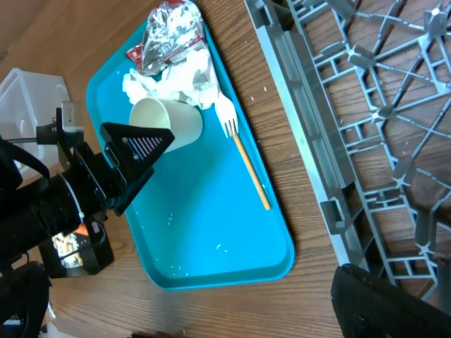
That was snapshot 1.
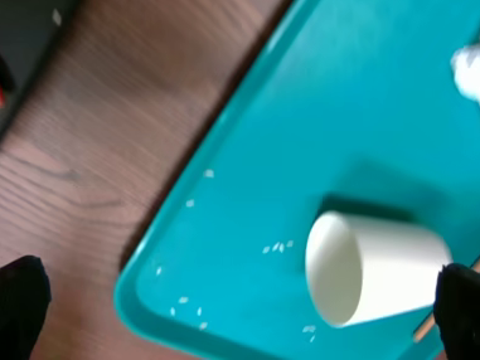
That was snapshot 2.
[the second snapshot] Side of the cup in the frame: right.
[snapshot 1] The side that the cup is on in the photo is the left.
